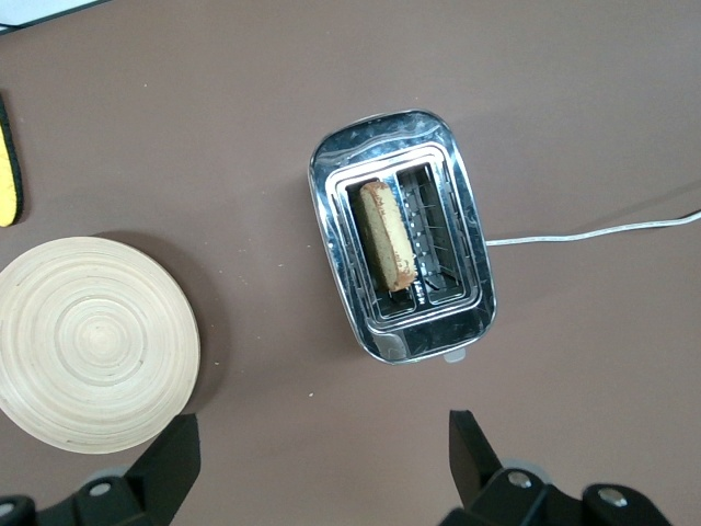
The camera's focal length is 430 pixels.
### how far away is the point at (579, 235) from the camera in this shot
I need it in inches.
23.6in or so.

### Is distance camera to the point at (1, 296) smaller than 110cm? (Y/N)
Y

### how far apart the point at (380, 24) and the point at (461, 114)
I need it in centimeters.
I'd say 16.2cm.

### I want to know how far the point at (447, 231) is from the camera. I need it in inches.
17.1in from the camera.

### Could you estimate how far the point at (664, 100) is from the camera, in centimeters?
Roughly 57.9cm.

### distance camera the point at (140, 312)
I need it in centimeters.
Around 59.3cm.

